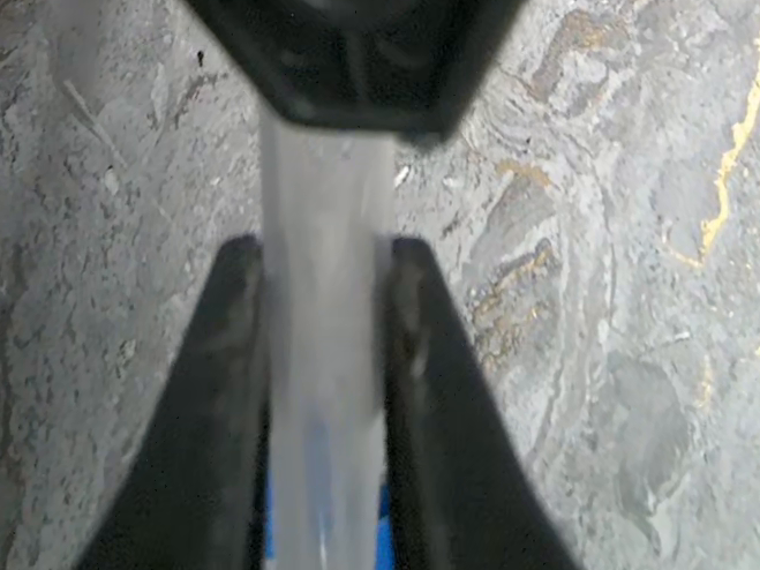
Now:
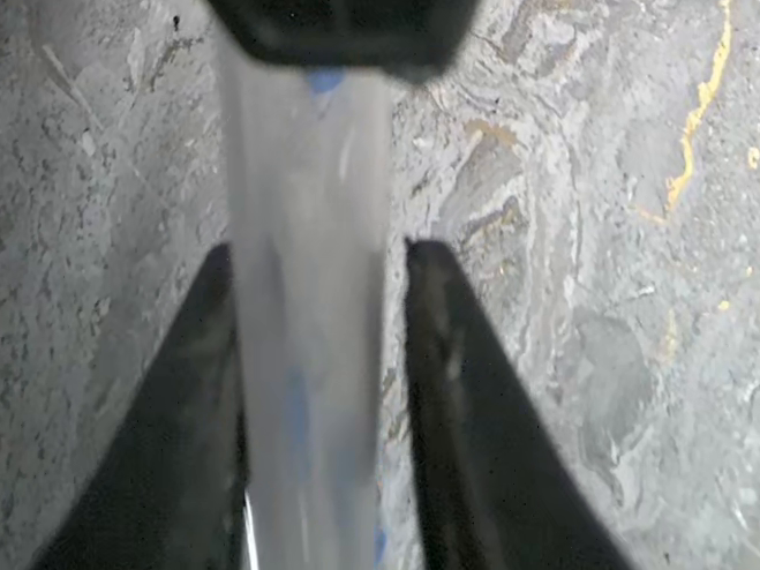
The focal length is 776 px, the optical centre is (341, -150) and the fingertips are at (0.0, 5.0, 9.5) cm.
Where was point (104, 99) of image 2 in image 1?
[127, 136]
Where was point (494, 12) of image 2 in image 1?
[524, 49]
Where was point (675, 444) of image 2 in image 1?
[712, 493]
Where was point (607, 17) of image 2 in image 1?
[639, 56]
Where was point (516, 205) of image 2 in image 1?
[548, 247]
